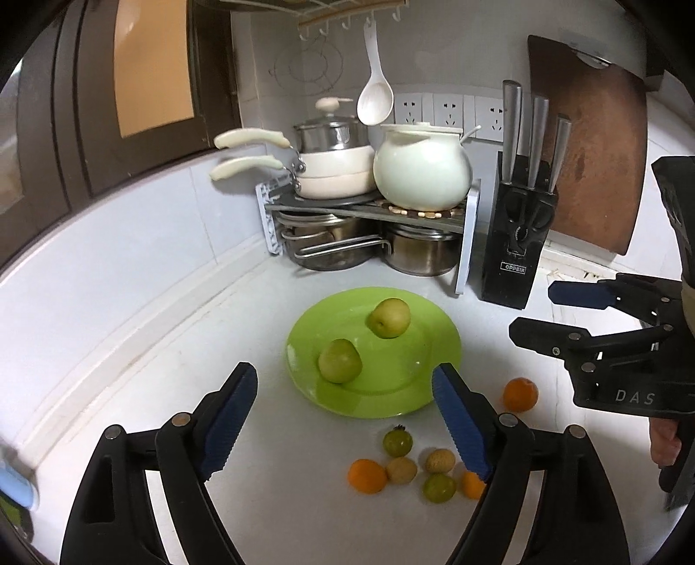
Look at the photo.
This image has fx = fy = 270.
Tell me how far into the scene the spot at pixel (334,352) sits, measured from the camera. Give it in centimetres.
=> 27.9 cm
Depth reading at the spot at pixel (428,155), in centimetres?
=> 30.7 cm
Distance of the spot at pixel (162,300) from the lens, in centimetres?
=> 38.3 cm
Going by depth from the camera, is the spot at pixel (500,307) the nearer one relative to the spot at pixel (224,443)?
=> no
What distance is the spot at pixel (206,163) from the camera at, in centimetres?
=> 38.9 cm
